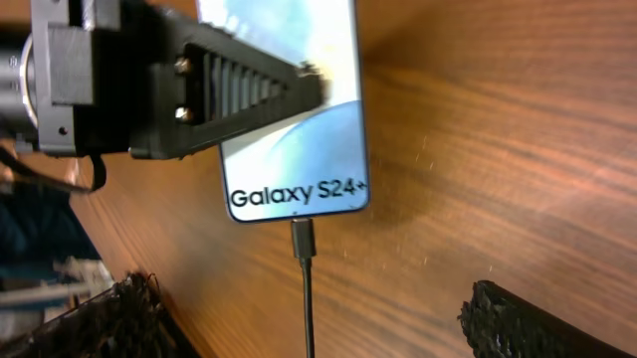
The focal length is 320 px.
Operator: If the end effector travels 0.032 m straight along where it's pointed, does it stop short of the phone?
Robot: yes
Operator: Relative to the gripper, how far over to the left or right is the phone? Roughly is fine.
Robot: Just about 0.01 m to the left.
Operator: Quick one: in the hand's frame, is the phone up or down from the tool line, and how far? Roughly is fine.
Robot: Shift 0.01 m up to line up.
